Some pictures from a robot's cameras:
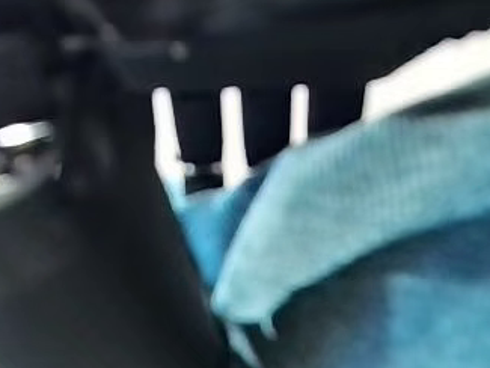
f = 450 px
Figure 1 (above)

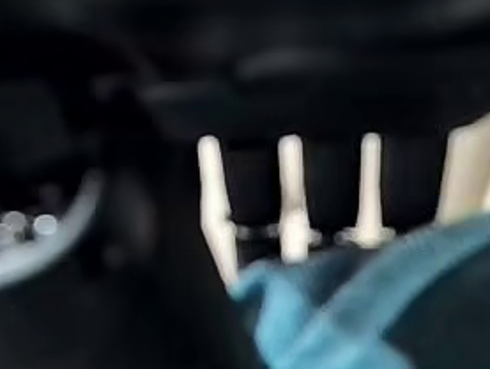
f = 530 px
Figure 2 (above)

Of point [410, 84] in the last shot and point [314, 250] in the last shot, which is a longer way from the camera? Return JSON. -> {"result": "point [314, 250] in the last shot"}
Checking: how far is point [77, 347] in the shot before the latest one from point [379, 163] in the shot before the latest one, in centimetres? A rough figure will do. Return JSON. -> {"result_cm": 6}
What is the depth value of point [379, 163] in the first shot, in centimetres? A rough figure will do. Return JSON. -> {"result_cm": 8}
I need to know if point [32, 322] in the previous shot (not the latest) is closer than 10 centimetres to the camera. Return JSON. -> {"result": true}
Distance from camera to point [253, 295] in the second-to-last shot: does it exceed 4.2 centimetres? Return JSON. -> {"result": true}
